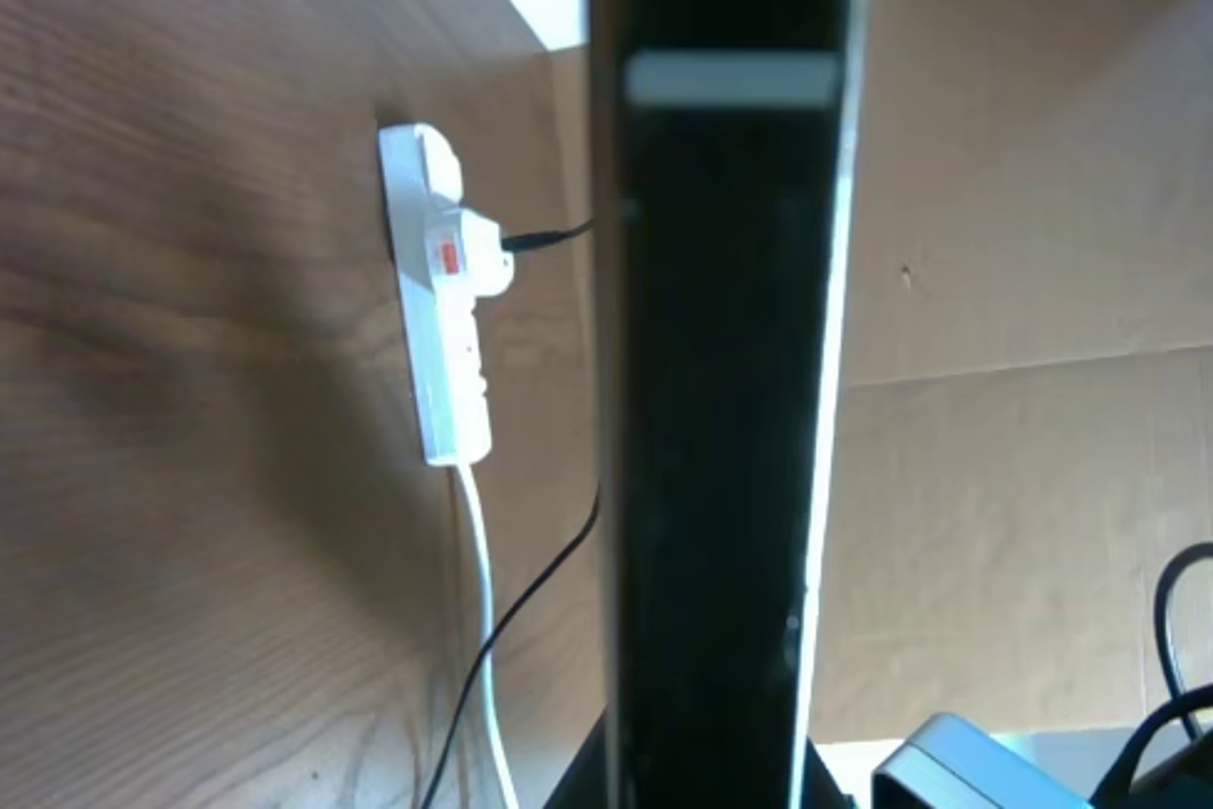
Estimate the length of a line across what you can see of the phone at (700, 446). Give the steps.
Real size ≈ 1.4 cm
Opposite edges: (604, 446), (832, 446)
Apparent size = 832 - 604 = 228 px
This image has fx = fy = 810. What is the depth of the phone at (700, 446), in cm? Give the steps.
Depth = focal length * real size / apparent size = 810 * 1.4 / 228 = 5.0 cm
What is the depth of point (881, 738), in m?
0.97
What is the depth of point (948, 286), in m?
0.89
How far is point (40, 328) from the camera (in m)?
0.25
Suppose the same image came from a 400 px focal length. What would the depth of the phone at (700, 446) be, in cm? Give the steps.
Depth = focal length * real size / apparent size = 400 * 1.4 / 228 = 2.5 cm
